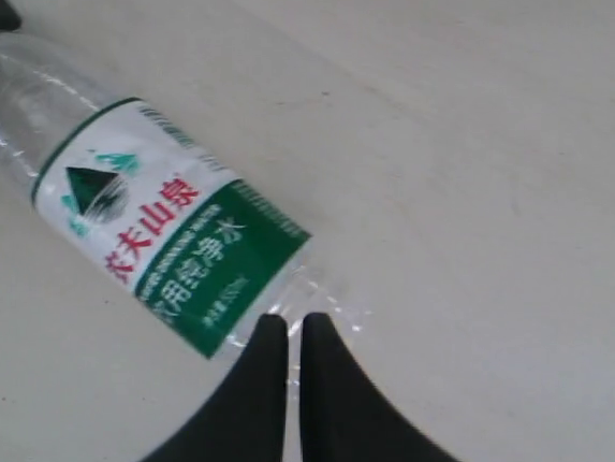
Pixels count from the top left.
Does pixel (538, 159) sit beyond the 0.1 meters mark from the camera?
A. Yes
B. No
A
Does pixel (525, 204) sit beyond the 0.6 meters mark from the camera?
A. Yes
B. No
B
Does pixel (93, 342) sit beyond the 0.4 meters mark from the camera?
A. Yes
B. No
B
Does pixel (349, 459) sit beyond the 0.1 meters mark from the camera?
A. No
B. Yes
A
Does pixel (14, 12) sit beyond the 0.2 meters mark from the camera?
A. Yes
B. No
A
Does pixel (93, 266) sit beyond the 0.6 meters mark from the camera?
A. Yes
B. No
B
